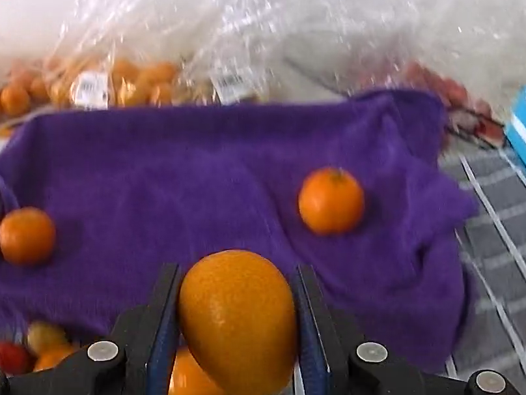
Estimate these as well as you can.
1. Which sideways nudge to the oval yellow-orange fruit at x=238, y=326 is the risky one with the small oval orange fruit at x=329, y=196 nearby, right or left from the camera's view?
Right
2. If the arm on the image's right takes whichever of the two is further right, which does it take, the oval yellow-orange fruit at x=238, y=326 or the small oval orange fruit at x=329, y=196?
The small oval orange fruit
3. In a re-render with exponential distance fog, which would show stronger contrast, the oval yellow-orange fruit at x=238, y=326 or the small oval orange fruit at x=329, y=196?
The oval yellow-orange fruit
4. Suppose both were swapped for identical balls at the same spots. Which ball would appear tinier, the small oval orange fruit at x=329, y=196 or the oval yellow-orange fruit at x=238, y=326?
The small oval orange fruit
